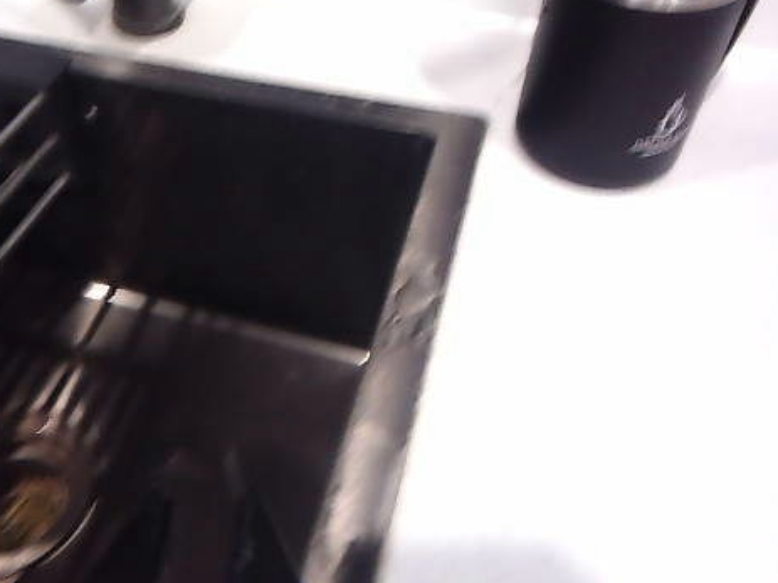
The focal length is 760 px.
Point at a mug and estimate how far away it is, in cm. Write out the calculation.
Location: (632, 56)
Edge pixels: (543, 0), (710, 84)
Span in the image = √((710 - 543)² + (84 - 0)²) = 187 px
Physical span ≈ 8.3 cm
Depth = focal length × physical span / span in the image = 760 × 8.3 / 187 = 33.7 cm
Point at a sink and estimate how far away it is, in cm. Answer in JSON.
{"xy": [241, 207], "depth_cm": 50.1}
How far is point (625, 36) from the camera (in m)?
0.322
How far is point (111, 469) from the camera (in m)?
0.512
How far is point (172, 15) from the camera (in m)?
0.510
